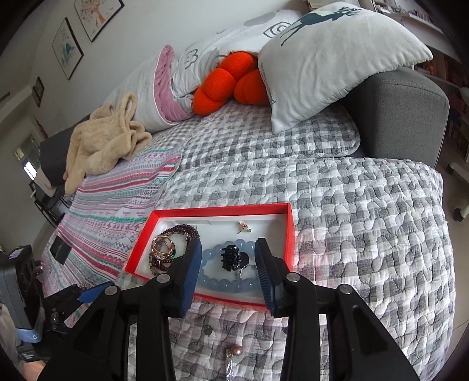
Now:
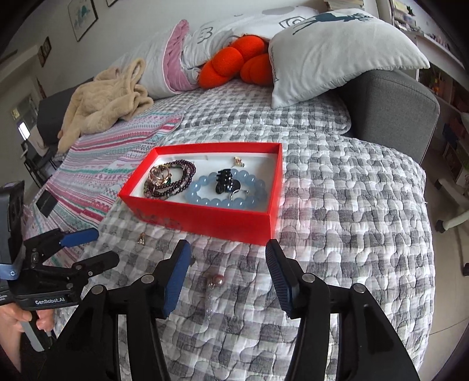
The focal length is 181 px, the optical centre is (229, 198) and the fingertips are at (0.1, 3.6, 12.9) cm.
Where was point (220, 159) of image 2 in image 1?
[224, 223]
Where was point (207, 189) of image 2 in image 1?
[214, 263]
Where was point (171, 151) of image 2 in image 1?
[171, 215]
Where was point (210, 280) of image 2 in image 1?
[229, 350]
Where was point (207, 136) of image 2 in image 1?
[209, 182]
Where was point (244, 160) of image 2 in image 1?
[249, 224]
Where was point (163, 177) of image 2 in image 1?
[167, 249]
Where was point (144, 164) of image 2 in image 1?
[146, 229]
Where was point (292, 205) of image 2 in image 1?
[307, 264]
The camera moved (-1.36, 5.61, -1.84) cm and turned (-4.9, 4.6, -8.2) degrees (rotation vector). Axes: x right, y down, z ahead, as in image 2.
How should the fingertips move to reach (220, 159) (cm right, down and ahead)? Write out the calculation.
Same point in image 1: (224, 223)
Lens distortion: small
With the camera's turn undone = (224, 223) rotated by (4.9, -4.6, 8.2) degrees = (207, 206)
Parallax in y = 206 - 159 = 47 px
Pixels from centre = 206 - 198 = 8 px
Depth = (focal length × move down - pixels from centre × move ahead) / parallax = (181 × 5.61 - 8 × (-1.84)) / 47 = (1015.41 - (-14.72)) / 47 = 1030.13 / 47 = 21.9 cm
Right of the camera = (x - centre x) × depth / focal length = (220 - 229) × 21.9 / 181 = -1.1 cm
Down from the camera = (y - centre y) × depth / focal length = (159 - 198) × 21.9 / 181 = -4.7 cm
From the fingertips = (right, down, depth) - fingertips = (-1.1, -4.7, 21.9) - (0.1, 3.6, 12.9) = (-1.2, -8.3, 9.0) cm
If I closed now, would that point be between the fingertips? no
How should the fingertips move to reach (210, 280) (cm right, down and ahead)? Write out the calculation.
Same point in image 1: (229, 350)
Lens distortion: too large to triangulate
Estimated depth ≈ 16.0 cm
Right of the camera ≈ -1.8 cm
Down from the camera ≈ 7.9 cm
From the fingertips = (right, down, depth) - fingertips = (-1.8, 7.9, 16.0) - (0.1, 3.6, 12.9) = (-1.9, 4.3, 3.1) cm
If I closed now, would that point be between the fingertips? no
